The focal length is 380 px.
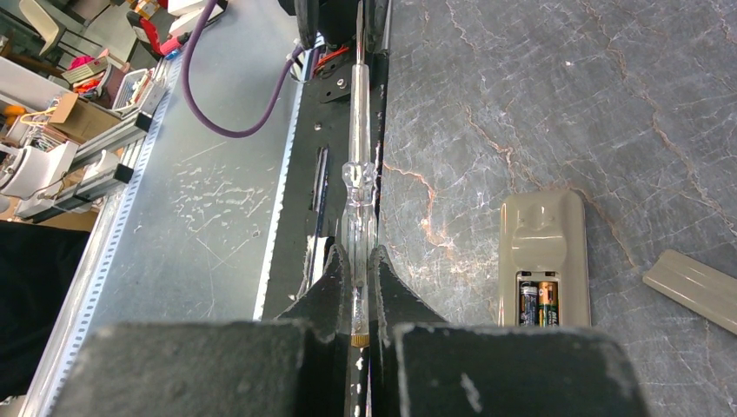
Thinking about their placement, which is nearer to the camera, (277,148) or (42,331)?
(277,148)

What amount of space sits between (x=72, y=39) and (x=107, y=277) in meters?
4.668

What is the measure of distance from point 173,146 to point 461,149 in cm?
48.9

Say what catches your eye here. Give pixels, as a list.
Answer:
- clear pen-like stick (359,165)

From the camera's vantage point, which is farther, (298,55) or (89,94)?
(89,94)

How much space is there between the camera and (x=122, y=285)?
0.520 m

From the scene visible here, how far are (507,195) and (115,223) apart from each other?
0.618 meters

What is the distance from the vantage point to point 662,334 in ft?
0.635

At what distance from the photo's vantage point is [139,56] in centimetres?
354.3

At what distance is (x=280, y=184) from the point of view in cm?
41.0

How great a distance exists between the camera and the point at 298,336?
0.113 feet

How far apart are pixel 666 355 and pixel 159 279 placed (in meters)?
0.503

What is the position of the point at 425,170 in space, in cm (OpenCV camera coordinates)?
(4.9, -3.3, 31.6)

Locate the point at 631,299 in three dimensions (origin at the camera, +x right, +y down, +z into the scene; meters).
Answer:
(0.147, 0.050, 0.206)

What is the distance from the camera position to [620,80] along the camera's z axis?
0.838 ft

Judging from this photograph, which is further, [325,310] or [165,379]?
[325,310]

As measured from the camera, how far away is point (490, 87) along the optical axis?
1.024 ft

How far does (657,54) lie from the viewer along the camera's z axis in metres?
0.249
